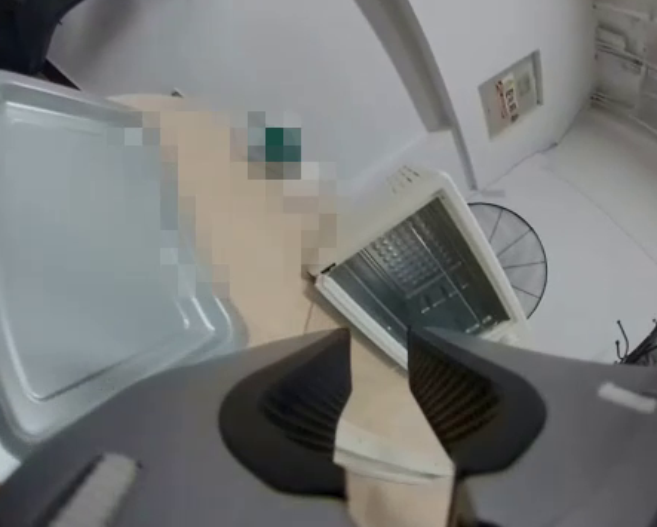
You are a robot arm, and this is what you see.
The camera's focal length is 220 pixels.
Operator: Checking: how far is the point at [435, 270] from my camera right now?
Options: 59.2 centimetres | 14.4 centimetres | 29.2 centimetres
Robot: 59.2 centimetres
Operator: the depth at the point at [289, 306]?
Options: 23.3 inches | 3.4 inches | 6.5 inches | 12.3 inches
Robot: 12.3 inches
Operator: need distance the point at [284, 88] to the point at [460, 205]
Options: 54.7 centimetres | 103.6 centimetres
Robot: 103.6 centimetres
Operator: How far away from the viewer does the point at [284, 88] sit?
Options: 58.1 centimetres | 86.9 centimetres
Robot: 86.9 centimetres
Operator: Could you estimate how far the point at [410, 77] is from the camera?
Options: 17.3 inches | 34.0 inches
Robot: 34.0 inches
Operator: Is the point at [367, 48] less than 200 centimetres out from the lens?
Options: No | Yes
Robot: Yes
